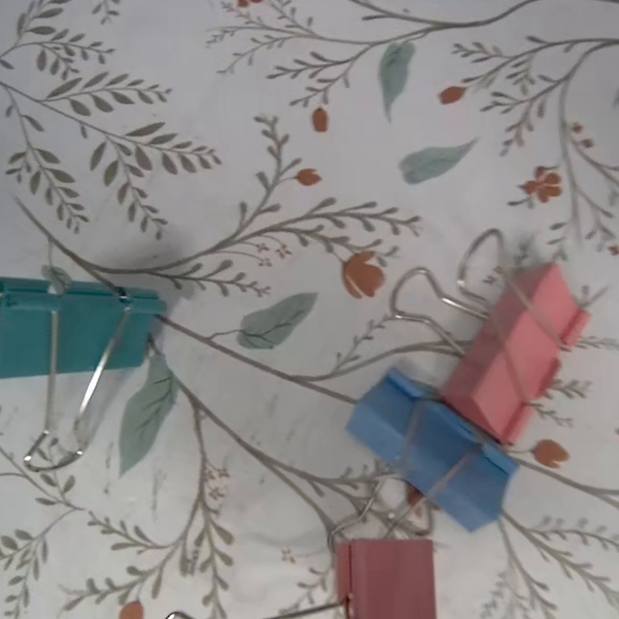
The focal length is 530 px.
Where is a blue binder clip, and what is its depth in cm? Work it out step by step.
Position in the image: (446, 458)
Opposite edges: (366, 394), (502, 503)
Size in pixels = sqrt((502 - 366)**2 + (503 - 394)**2) = 174 px
Physical size ~ 5.3 cm
Depth = focal length * physical size / size in pixels = 530 * 5.3 / 174 = 16.1 cm
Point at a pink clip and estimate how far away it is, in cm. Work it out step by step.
Position in the image: (503, 376)
Opposite edges: (474, 422), (564, 281)
Size in pixels = sqrt((564 - 474)**2 + (422 - 281)**2) = 167 px
Physical size ~ 5.3 cm
Depth = focal length * physical size / size in pixels = 530 * 5.3 / 167 = 16.8 cm
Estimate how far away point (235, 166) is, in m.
0.202
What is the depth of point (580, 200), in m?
0.193
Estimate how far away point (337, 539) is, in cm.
17.1
